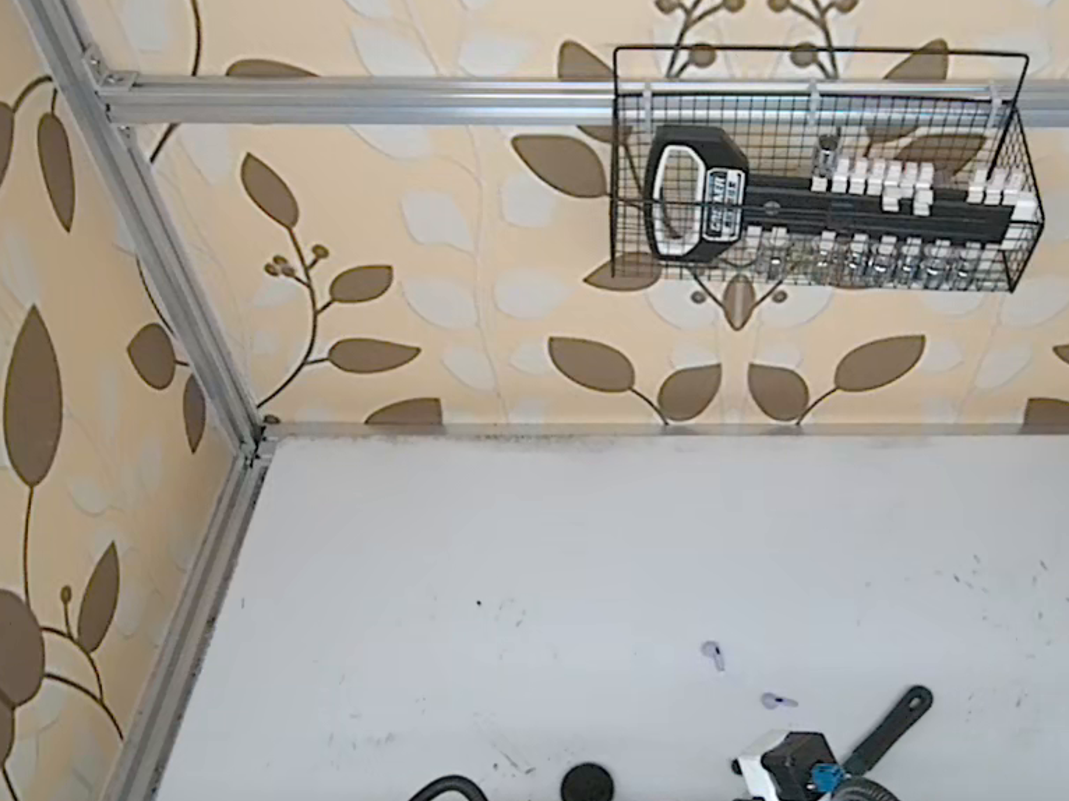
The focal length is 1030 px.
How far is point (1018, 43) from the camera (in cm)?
90.3
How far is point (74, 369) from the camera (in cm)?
92.6
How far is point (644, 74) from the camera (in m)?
0.922
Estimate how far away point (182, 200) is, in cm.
103.0
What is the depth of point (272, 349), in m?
1.179
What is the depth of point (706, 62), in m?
0.922
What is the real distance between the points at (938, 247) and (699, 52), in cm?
27.8
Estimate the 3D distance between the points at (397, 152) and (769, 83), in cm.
36.2
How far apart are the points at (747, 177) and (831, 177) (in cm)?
6.8
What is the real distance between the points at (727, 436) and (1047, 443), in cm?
38.3
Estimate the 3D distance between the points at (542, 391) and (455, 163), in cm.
29.5
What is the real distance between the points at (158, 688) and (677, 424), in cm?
64.6
